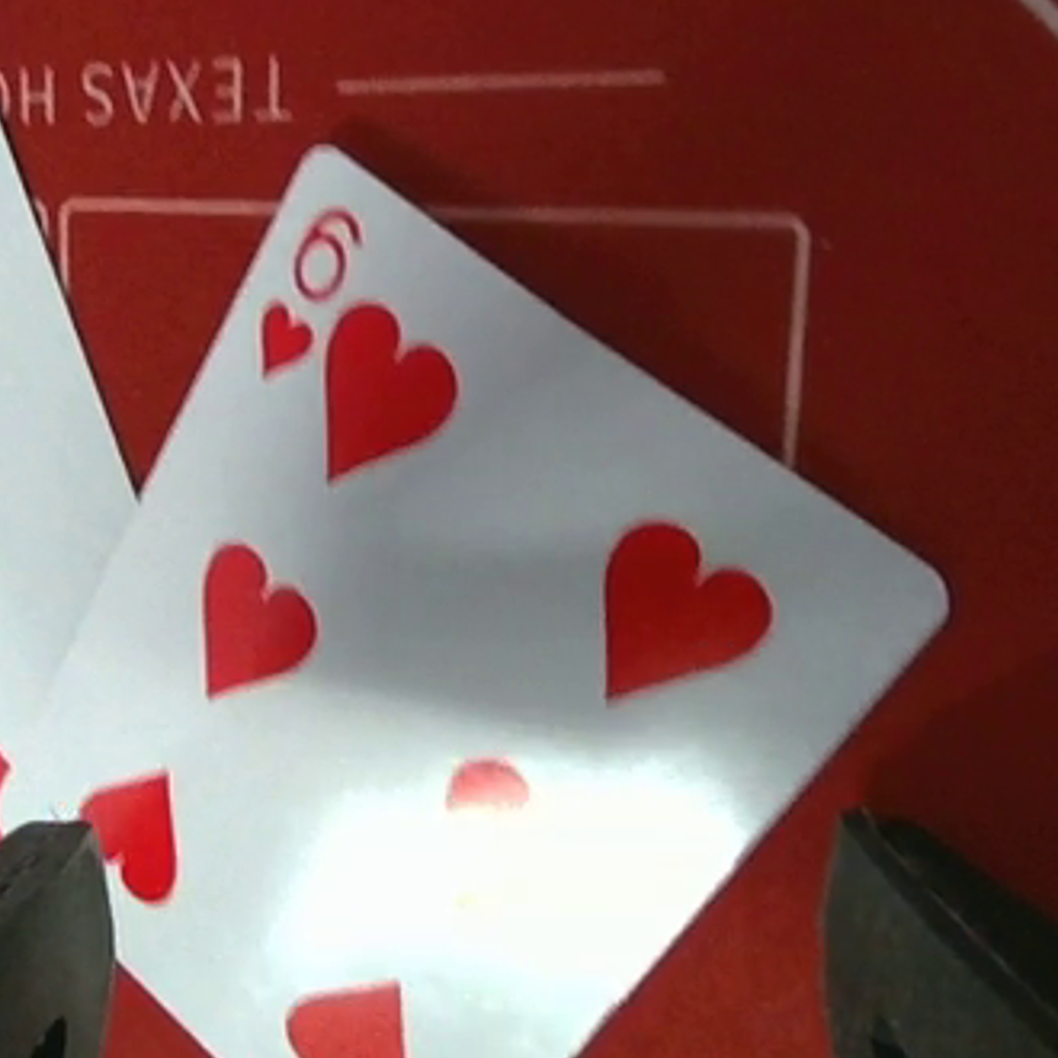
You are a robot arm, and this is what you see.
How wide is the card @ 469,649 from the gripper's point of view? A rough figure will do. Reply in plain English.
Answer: A grasp on the card @ 469,649 requires a jaw opening of about 6cm.
